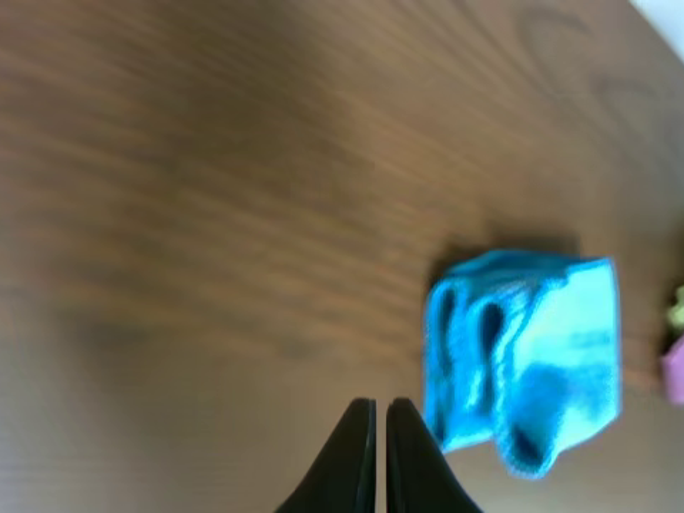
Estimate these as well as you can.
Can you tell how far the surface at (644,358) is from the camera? The depth is 413 mm.
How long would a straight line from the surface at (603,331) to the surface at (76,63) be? About 315 mm, straight-line.
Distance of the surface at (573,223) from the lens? Around 350 mm.
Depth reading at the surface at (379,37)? The camera is 250 mm from the surface at (379,37).
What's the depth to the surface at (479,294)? Roughly 248 mm from the viewpoint.
